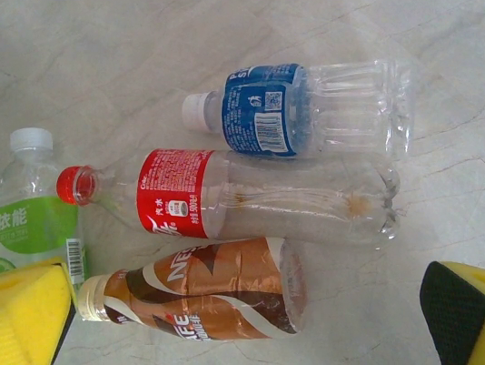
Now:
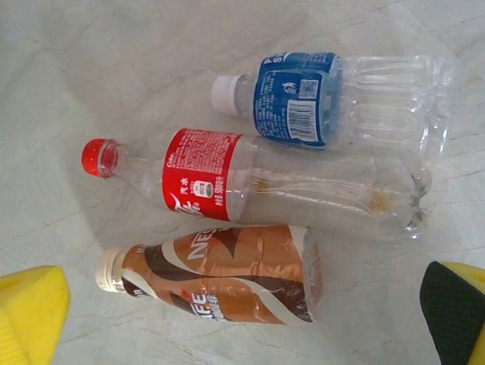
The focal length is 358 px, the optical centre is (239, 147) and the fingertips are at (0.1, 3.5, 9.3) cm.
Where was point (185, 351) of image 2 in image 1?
out of view
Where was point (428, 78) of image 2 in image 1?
[387, 82]
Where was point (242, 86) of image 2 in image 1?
[212, 103]
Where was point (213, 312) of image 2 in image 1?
[197, 332]
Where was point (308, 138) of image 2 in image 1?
[278, 149]
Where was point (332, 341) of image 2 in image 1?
[321, 351]
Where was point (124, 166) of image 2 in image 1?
[101, 191]
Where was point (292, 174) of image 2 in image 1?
[265, 186]
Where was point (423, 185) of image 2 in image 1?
[393, 186]
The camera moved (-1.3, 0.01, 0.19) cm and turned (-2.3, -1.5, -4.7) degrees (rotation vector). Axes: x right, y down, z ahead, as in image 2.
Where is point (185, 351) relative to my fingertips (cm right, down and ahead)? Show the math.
Same point in image 1: out of view, so can't triangulate
Depth by eye ~ 26.7 cm
Right of the camera = (x - centre x) * depth / focal length = (185 - 239) * 26.7 / 358 = -4.0 cm
Down from the camera = (y - centre y) * depth / focal length = (351 - 147) * 26.7 / 358 = 15.2 cm
From the fingertips = (right, down, depth) - fingertips = (-4.0, 15.2, 26.7) - (0.1, 3.5, 9.3) = (-4.1, 11.7, 17.4) cm
Between the fingers? no
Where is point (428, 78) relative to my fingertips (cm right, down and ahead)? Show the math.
Same point in image 1: (387, 82)
Lens distortion: small
Corrected for the turn = (387, 82) rotated by (2.3, 1.5, 4.7) degrees = (405, 79)
Parallax in x = 405 - 428 = -23 px
Pixels from centre = 405 - 239 = 166 px
Depth = (focal length * move right - pixels from centre * move ahead) / parallax = (358 * (-1.3) - 166 * 0.19) / (-23) = (-465.4 - 31.54) / (-23) = -496.94 / (-23) = 21.6 cm
Right of the camera = (x - centre x) * depth / focal length = (428 - 239) * 21.6 / 358 = 11.4 cm
Down from the camera = (y - centre y) * depth / focal length = (78 - 147) * 21.6 / 358 = -4.2 cm
From the fingertips = (right, down, depth) - fingertips = (11.4, -4.2, 21.6) - (0.1, 3.5, 9.3) = (11.3, -7.7, 12.3) cm
Between the fingers? no
